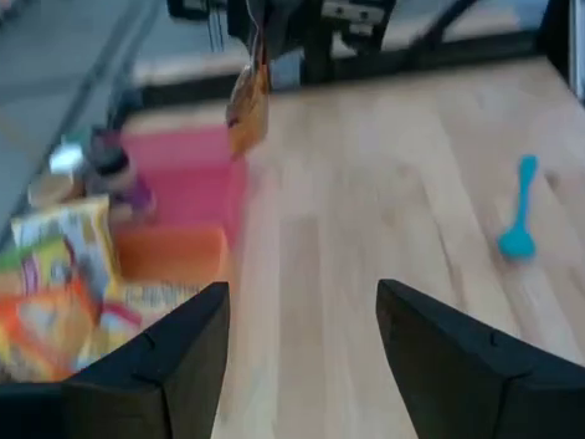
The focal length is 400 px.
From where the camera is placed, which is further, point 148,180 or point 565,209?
point 148,180

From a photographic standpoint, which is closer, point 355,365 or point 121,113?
point 355,365

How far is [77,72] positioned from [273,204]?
9.321ft

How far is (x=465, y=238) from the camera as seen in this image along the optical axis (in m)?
0.478

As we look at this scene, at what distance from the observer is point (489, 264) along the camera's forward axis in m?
0.453

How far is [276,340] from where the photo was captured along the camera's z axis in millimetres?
426

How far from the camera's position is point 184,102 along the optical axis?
28.55 inches

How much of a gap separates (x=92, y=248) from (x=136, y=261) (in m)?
0.066

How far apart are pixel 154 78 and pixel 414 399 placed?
0.819 metres

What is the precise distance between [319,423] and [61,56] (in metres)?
3.444

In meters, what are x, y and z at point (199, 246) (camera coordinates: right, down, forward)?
(-0.111, 0.032, 0.470)

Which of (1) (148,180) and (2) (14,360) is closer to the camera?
(2) (14,360)

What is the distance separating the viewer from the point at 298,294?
18.04 inches

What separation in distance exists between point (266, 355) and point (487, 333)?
1.213 ft

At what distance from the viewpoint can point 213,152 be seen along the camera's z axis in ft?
1.981

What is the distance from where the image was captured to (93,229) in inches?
17.09

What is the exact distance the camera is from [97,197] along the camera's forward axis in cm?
51.2

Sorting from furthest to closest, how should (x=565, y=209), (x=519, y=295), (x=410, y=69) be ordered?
1. (x=410, y=69)
2. (x=565, y=209)
3. (x=519, y=295)

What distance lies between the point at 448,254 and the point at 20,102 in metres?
3.054

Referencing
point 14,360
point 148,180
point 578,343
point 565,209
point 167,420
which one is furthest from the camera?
point 148,180

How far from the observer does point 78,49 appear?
2976 millimetres

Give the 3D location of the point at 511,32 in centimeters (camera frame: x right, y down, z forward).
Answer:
(36.4, -31.1, 69.7)

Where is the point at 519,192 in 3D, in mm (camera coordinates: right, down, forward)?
(275, -33, 507)
